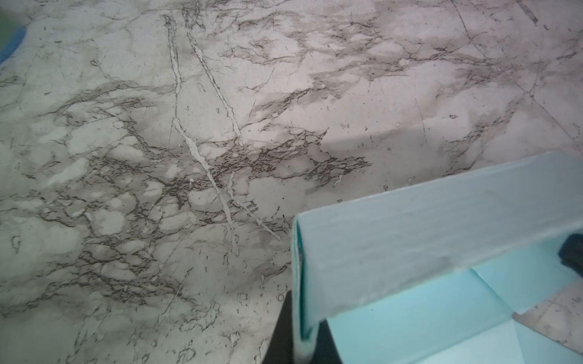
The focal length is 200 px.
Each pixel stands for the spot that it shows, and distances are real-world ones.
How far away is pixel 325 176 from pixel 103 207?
0.714ft

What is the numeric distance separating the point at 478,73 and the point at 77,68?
477mm

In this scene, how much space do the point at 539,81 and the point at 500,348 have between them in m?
0.282

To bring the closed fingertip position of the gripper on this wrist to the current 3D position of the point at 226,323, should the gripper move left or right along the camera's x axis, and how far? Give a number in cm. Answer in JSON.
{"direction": "left", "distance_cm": 6.0}

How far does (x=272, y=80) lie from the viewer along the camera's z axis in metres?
0.239

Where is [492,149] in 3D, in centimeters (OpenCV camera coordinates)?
(20.4, -3.8, 21.6)

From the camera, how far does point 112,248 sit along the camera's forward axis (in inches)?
7.27

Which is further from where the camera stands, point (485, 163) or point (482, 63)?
point (482, 63)

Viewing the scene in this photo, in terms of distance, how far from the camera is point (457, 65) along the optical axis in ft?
0.813

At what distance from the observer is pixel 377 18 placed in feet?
0.882

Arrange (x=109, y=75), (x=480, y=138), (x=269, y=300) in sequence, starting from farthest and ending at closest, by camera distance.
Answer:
1. (x=109, y=75)
2. (x=480, y=138)
3. (x=269, y=300)

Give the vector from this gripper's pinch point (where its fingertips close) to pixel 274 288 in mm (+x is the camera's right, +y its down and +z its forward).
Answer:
(-21, 31, 82)

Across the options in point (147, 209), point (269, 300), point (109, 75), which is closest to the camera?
point (269, 300)

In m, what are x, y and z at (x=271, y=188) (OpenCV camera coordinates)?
(-0.028, 0.001, 0.202)

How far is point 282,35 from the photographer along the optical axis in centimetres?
25.9

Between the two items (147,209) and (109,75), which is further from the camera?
(109,75)

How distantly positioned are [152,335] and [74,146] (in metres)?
0.197

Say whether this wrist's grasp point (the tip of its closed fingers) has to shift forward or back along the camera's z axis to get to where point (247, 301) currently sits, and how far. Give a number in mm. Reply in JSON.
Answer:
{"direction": "forward", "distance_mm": 79}

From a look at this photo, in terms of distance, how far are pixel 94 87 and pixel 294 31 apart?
244 mm

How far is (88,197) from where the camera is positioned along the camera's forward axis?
19.8 centimetres

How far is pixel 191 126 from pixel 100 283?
15.7 cm

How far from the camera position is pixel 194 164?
8.21 inches

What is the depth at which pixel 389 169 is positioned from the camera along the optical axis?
20.9 centimetres

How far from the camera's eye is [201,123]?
22.2 centimetres

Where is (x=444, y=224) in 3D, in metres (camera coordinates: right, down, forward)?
(0.053, 0.013, 0.075)

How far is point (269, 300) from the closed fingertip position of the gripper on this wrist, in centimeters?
9.3
